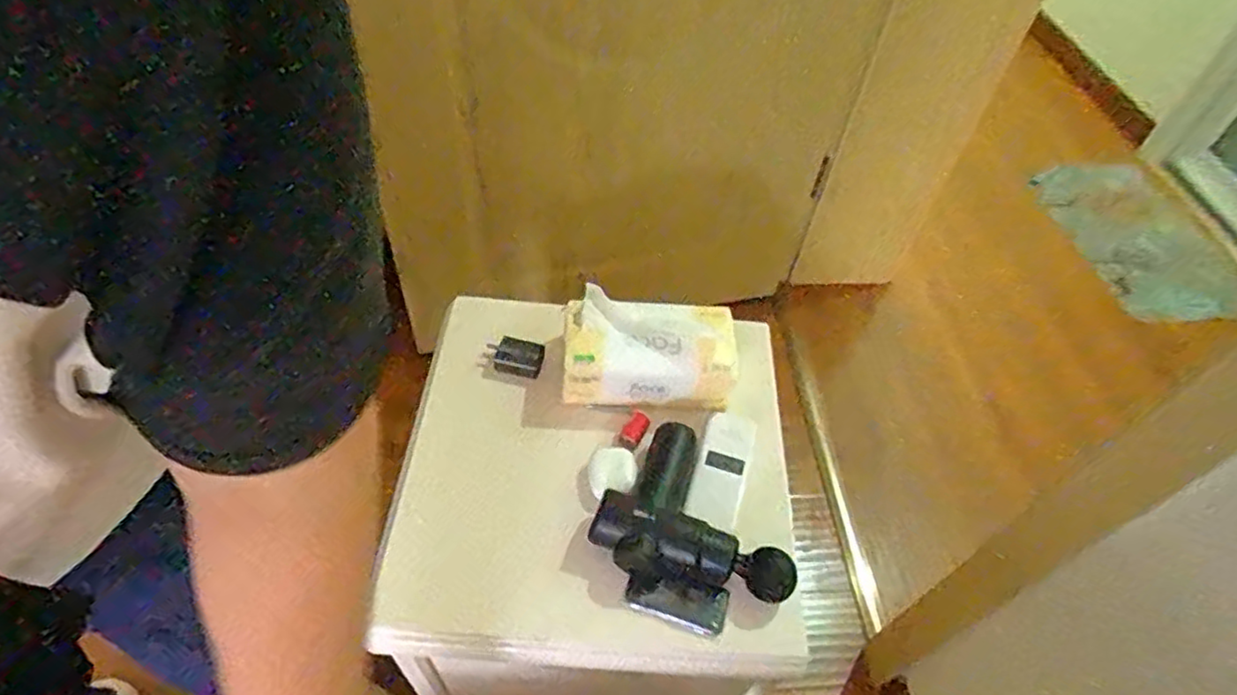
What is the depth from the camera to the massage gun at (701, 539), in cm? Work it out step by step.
Edge pixels: (596, 511), (797, 577)
Physical span across the view ≈ 18.8 cm
Apparent span = √((797 - 596)² + (577 - 511)²) = 212 px
Focal length ≈ 680 px
Distance = focal length · physical span / apparent span = 680 · 18.8 / 212 = 60.3 cm
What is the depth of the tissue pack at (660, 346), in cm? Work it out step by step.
Edge pixels: (564, 346), (737, 346)
Physical span across the view ≈ 17.7 cm
Apparent span = 737 - 564 = 173 px
Distance = focal length · physical span / apparent span = 680 · 17.7 / 173 = 69.6 cm
